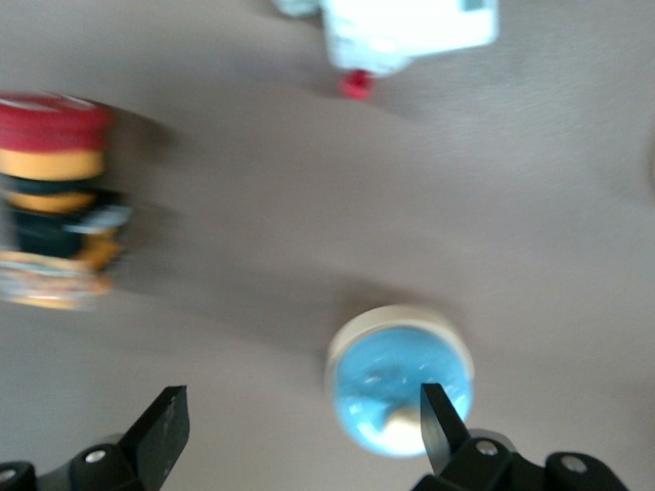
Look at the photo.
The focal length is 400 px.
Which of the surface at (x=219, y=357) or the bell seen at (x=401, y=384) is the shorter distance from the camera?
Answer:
bell seen at (x=401, y=384)
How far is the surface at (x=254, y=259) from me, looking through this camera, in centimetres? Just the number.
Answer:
17.4
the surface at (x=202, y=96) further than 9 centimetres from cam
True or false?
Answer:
True
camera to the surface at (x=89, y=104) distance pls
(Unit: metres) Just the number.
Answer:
0.144
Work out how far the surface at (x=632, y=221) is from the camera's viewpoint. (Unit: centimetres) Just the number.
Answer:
16.0
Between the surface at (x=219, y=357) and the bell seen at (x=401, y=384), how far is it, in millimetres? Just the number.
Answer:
90
